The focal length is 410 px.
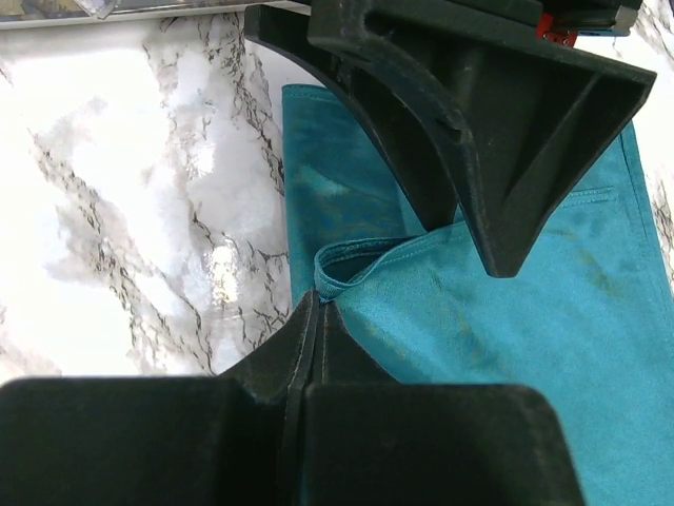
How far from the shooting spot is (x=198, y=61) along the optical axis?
8.72 inches

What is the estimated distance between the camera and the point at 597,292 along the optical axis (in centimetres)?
24.2

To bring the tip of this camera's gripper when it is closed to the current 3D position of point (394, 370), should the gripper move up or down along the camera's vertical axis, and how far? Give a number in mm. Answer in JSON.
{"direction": "down", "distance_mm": 37}

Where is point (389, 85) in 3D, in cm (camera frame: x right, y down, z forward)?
(1.3, -4.5, 10.7)

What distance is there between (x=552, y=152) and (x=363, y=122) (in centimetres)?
6.9

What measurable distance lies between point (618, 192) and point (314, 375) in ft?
0.874

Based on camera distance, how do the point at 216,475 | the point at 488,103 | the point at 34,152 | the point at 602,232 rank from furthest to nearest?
the point at 602,232 > the point at 34,152 > the point at 488,103 > the point at 216,475

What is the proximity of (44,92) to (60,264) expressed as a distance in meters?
0.087

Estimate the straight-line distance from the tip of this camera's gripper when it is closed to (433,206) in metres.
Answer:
0.076

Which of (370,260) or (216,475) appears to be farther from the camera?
(370,260)

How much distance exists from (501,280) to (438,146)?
13.0 cm

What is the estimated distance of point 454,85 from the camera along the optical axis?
0.327 ft

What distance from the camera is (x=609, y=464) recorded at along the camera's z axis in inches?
8.81

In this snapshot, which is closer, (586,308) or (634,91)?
(634,91)

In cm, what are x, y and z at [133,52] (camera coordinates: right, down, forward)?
(-10.9, -10.8, 21.5)

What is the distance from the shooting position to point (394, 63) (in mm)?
86

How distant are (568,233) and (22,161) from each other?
29.4 cm

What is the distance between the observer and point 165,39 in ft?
0.722

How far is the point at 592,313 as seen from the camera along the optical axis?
9.42 inches

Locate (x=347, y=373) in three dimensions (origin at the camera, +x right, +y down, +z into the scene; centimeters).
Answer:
(0.1, 2.3, 8.1)

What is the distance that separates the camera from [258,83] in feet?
0.743

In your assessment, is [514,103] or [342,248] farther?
[342,248]

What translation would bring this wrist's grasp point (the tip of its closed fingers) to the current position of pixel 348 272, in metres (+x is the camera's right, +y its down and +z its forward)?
(0.011, -0.011, 0.059)

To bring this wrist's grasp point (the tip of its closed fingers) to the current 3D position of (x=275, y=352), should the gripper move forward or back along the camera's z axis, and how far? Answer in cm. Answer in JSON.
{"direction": "back", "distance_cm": 5.6}

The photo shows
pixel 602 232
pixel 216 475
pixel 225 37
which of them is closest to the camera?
pixel 216 475

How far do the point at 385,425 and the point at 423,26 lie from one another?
0.278 ft

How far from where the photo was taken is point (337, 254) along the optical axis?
205 mm
